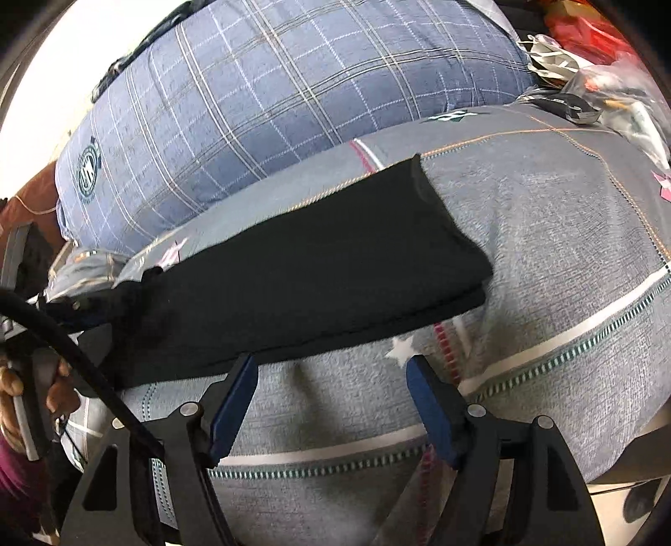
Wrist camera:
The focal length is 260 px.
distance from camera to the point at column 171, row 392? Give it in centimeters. 16.7 centimeters
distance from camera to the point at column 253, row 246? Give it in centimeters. 18.8 centimeters
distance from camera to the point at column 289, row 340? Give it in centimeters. 13.8 centimeters
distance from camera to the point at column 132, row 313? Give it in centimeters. 22.1 centimeters
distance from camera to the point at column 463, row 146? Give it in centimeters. 20.3 centimeters
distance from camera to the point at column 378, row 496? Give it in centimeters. 9.2 centimeters
